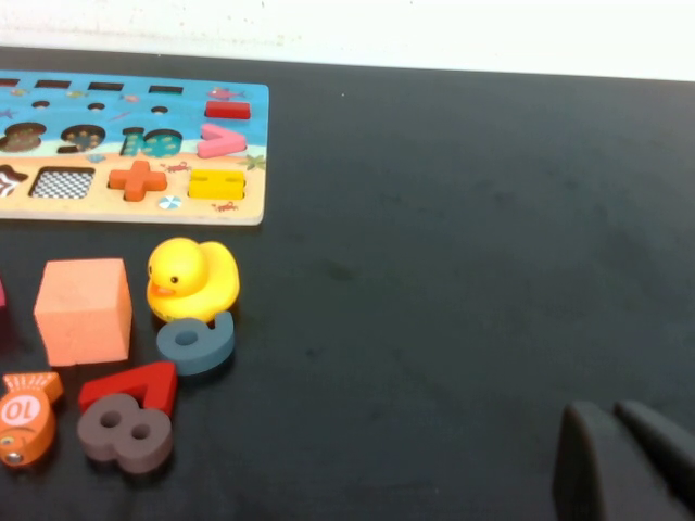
Query: Estimate the camera's range to the table seen at [457, 250].
(a) 17 centimeters (b) 36 centimeters
Result: (b)
Query: In this photo, does the tabletop seen at [457, 218] lie less than 70 centimeters from the point the shot was taken from?
(a) No (b) Yes
Result: (b)
Query: Is the camera more than 60 centimeters away from the surface at [685, 155]?
(a) Yes (b) No
Result: (b)
Query: Is it the case that the surface at [21, 405] lies farther from the camera than the surface at [444, 368]?
(a) Yes (b) No
Result: (b)
Query: How far does the tabletop seen at [457, 218] sit from the surface at [201, 221]?
(a) 9 centimeters (b) 15 centimeters
Result: (b)
Query: Need depth of the surface at [201, 221] from the camera.
(a) 35 centimeters (b) 22 centimeters (c) 55 centimeters
Result: (a)
Query: Please tell me the depth of the surface at [294, 236] as seen from the camera.
(a) 35 centimeters (b) 6 centimeters (c) 10 centimeters (d) 19 centimeters
Result: (a)
Query: What's the camera depth reading for the surface at [212, 390]?
(a) 27 centimeters (b) 15 centimeters (c) 8 centimeters (d) 49 centimeters
Result: (a)
